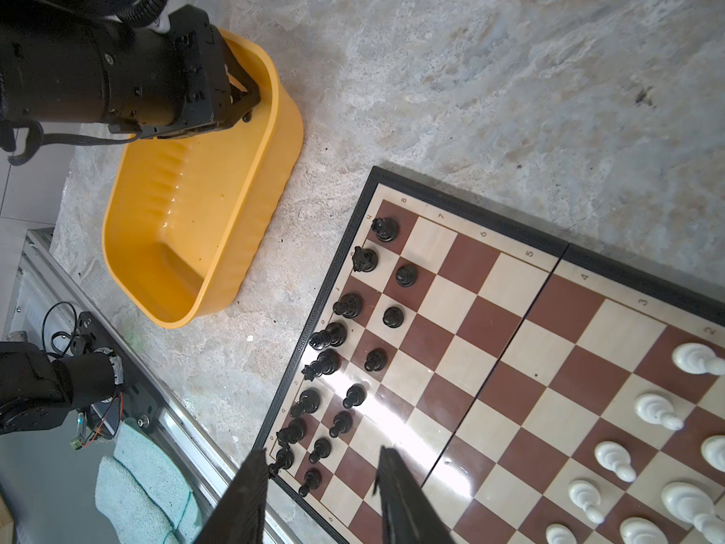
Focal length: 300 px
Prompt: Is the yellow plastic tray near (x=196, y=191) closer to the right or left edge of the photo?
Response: left

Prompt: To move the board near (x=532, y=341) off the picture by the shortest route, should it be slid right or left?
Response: right

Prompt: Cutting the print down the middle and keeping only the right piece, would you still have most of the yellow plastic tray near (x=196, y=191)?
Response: no

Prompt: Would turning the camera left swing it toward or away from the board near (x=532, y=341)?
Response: away from

